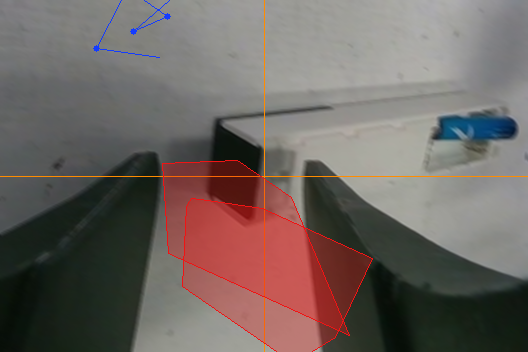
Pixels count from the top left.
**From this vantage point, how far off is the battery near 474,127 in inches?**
approx. 8.6 inches

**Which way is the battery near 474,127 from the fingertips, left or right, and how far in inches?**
right: 3.9 inches

